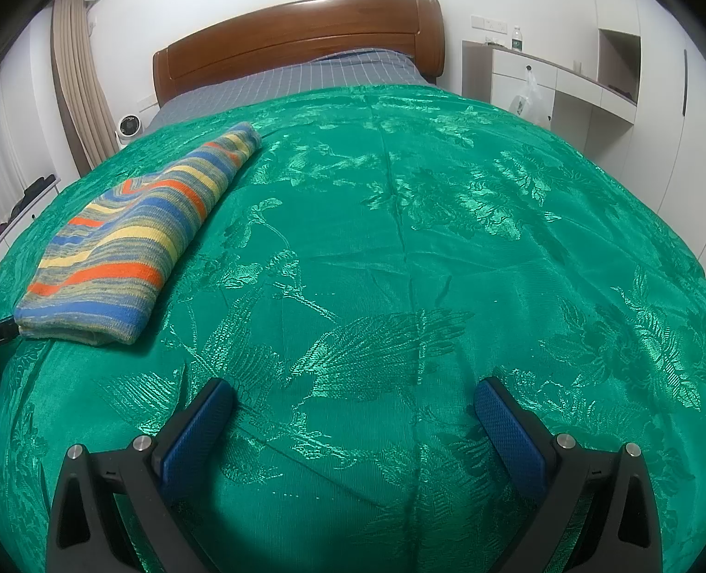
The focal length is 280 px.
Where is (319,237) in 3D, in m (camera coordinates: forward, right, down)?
(0.149, -0.018, -0.026)

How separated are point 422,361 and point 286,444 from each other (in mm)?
55

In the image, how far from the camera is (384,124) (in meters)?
0.300

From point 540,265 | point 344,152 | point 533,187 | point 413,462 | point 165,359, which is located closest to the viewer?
point 413,462

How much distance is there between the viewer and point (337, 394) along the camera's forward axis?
9.0cm

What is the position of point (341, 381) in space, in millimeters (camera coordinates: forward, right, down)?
(93, -4, 33)

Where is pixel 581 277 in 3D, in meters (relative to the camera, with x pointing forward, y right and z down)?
(0.119, 0.128, -0.006)

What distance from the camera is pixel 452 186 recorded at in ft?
0.600

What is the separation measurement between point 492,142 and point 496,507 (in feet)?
1.013

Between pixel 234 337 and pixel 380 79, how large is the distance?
3.768ft

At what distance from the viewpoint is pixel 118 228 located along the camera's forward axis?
0.121m

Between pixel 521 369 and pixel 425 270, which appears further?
pixel 425 270

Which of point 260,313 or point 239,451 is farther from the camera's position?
point 260,313

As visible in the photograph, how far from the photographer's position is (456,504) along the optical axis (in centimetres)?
6.1

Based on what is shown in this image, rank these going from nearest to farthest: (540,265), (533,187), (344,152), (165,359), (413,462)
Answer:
1. (413,462)
2. (165,359)
3. (540,265)
4. (533,187)
5. (344,152)

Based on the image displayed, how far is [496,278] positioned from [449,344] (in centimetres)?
4.7

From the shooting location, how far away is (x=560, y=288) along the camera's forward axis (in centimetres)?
11.5

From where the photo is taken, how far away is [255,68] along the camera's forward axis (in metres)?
1.115

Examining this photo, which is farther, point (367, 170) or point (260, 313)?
point (367, 170)

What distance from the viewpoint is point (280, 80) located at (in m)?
0.977

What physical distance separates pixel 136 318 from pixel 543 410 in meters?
0.174

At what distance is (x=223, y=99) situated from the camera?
939 millimetres

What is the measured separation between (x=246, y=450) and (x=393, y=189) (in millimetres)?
172
